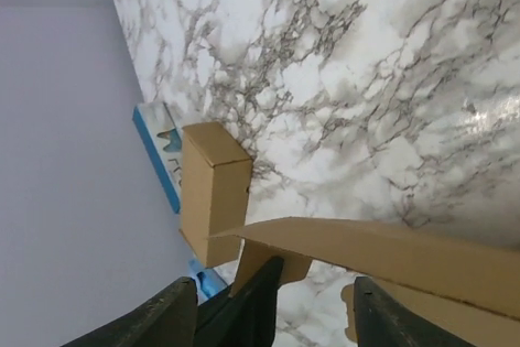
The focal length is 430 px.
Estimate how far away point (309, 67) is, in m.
0.40
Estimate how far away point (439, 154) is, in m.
0.31
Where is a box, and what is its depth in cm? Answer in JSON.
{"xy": [216, 162], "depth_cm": 50.2}
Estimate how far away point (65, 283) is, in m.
0.72
